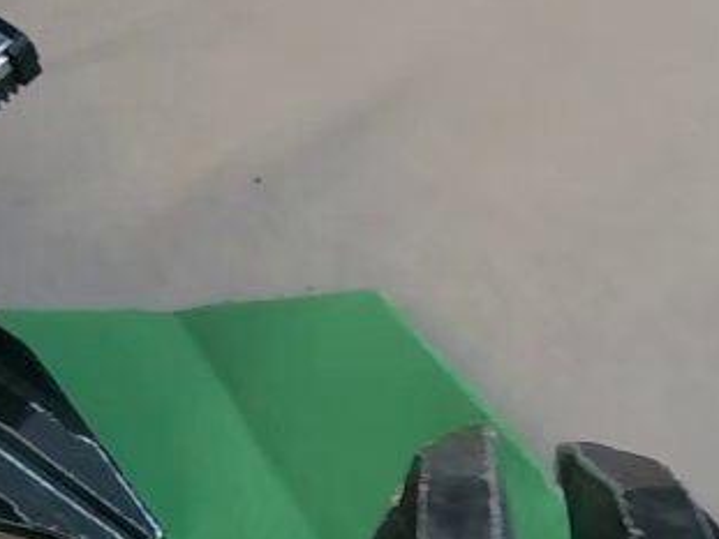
Question: Which one is deeper in the image, the spot at pixel (572, 290) or the spot at pixel (230, 257)?
Answer: The spot at pixel (230, 257)

Question: Estimate the distance that separates the spot at pixel (475, 473) and the spot at pixel (572, 290).
Answer: ~8.6 centimetres

Question: Give the depth of the spot at pixel (373, 213) relative to the camera.
Answer: ~19.0 centimetres

Question: Is it the case that the spot at pixel (475, 473) lies farther from the camera than the spot at pixel (153, 190)? (Y/N)
Answer: N

Question: Less than 16 centimetres from the camera: is that where the spot at pixel (475, 517) is? (Y/N)
Answer: Y

Question: If you stretched a string from the spot at pixel (475, 517) straight to the spot at pixel (408, 482), how long would it be?
Answer: ~1.1 centimetres

Question: Depth of the spot at pixel (408, 482) from the viewer?
Answer: ~8.4 centimetres

